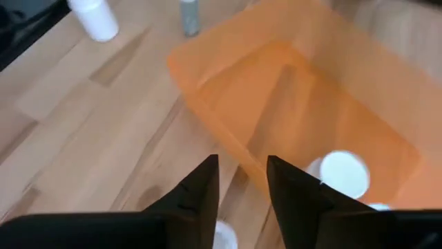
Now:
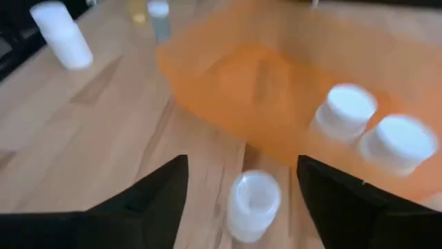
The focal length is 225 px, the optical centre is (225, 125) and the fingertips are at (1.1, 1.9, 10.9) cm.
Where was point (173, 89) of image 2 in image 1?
[181, 92]
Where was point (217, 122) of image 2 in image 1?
[217, 136]
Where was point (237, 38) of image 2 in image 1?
[267, 35]
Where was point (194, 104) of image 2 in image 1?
[198, 113]
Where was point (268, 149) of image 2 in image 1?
[256, 178]
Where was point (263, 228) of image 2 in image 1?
out of view
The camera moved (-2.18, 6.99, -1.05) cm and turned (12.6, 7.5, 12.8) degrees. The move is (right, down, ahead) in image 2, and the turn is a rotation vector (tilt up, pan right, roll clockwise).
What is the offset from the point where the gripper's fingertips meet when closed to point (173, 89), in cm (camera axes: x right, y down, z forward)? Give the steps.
Same point in image 1: (181, 92)
Lens distortion: small
With the camera's turn undone = (181, 92) rotated by (-12.6, -7.5, -12.8) degrees = (149, 155)
Disparity in y = 155 - 89 = 66 px
Pixels from centre = 155 - 125 = 30 px
Depth = (focal length * move down - pixels from centre * move ahead) / disparity = (225 * 6.99 - 30 * (-1.05)) / 66 = (1572.75 - (-31.5)) / 66 = 1604.25 / 66 = 24.3 cm
Right of the camera = (x - centre x) * depth / focal length = (173 - 225) * 24.3 / 225 = -5.6 cm
Down from the camera = (y - centre y) * depth / focal length = (89 - 125) * 24.3 / 225 = -3.9 cm
From the fingertips = (right, down, depth) - fingertips = (-5.6, -3.9, 24.3) - (1.1, 1.9, 10.9) = (-6.7, -5.8, 13.4) cm
Between the fingers? no
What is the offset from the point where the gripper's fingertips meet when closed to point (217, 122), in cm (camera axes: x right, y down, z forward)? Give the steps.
Same point in image 1: (217, 136)
Lens distortion: small
With the camera's turn undone = (217, 136) rotated by (-12.6, -7.5, -12.8) degrees = (195, 192)
Disparity in y = 192 - 122 = 70 px
Pixels from centre = 192 - 125 = 67 px
Depth = (focal length * move down - pixels from centre * move ahead) / disparity = (225 * 6.99 - 67 * (-1.05)) / 70 = (1572.75 - (-70.35)) / 70 = 1643.1 / 70 = 23.5 cm
Right of the camera = (x - centre x) * depth / focal length = (217 - 225) * 23.5 / 225 = -0.8 cm
Down from the camera = (y - centre y) * depth / focal length = (122 - 125) * 23.5 / 225 = -0.3 cm
From the fingertips = (right, down, depth) - fingertips = (-0.8, -0.3, 23.5) - (1.1, 1.9, 10.9) = (-1.9, -2.2, 12.6) cm
Between the fingers? no
